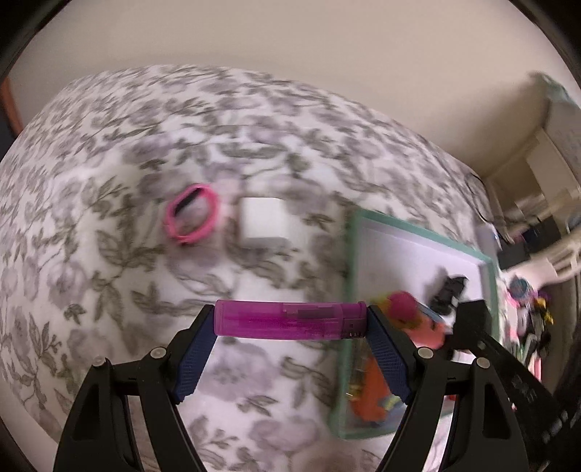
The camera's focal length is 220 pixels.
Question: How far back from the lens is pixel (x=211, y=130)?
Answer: Approximately 0.259 meters.

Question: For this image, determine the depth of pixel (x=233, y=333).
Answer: Approximately 0.100 meters.

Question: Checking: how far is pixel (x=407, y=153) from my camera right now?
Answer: Approximately 0.345 meters.

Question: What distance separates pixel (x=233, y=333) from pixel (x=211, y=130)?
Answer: Approximately 0.269 meters.

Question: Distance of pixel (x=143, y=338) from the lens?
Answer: Approximately 0.159 meters.

